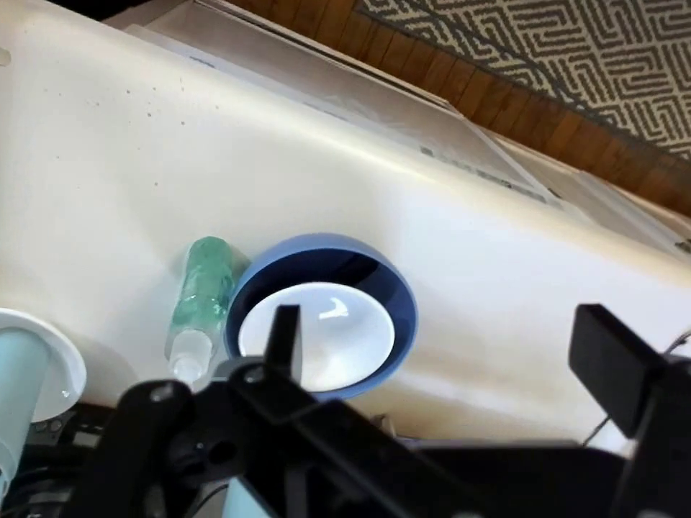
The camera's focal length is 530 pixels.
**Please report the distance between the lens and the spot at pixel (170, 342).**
I'd say 15.2 inches.

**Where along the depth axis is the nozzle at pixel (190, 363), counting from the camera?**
I'd estimate 14.6 inches.

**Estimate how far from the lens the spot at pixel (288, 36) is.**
It's 44.0 inches away.

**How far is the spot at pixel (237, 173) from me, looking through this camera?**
About 17.7 inches from the camera.

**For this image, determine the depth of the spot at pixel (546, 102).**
56.0 inches from the camera.

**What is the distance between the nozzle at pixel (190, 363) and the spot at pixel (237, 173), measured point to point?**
roughly 6.6 inches

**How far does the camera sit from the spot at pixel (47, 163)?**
Somewhere near 16.8 inches.

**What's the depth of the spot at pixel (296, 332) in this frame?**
Depth: 5.7 inches.

